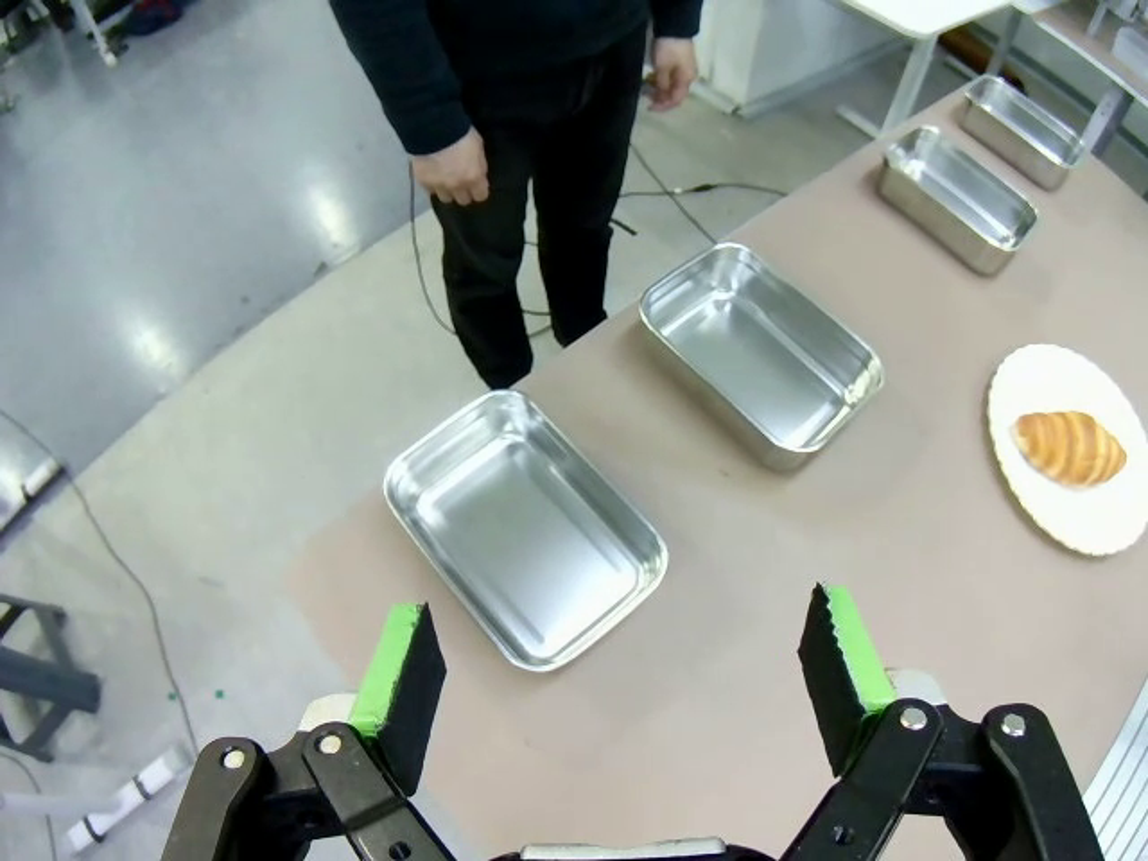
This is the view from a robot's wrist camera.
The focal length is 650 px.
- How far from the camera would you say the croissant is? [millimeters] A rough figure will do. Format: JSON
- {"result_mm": 463}
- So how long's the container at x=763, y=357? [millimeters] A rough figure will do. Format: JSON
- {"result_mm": 188}
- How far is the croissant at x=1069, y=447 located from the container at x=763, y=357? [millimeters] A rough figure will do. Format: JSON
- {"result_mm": 301}
